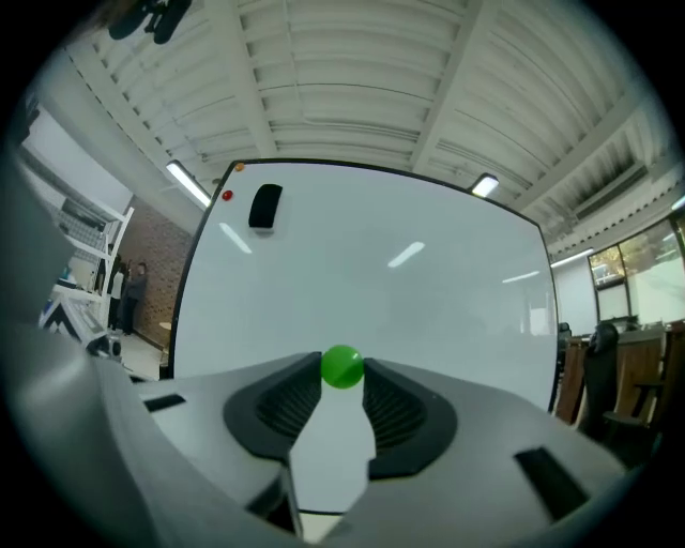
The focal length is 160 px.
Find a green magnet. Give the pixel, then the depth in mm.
344,366, 103 mm
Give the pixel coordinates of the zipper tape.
Can't see any zipper tape.
